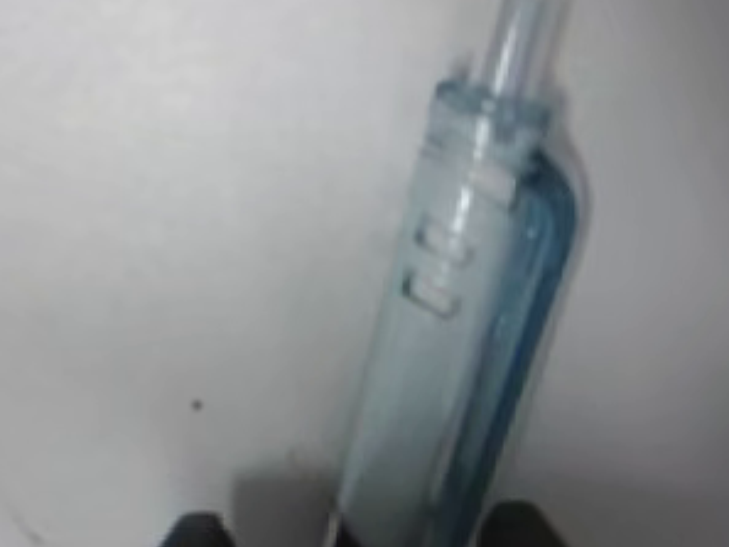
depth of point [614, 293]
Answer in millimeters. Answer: Roughly 113 millimeters
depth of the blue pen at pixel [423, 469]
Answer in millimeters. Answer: Roughly 110 millimeters
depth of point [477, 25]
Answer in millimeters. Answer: Roughly 105 millimeters
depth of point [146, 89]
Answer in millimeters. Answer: Roughly 110 millimeters
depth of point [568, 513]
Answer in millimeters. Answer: Roughly 120 millimeters
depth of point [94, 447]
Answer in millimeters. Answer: Roughly 121 millimeters
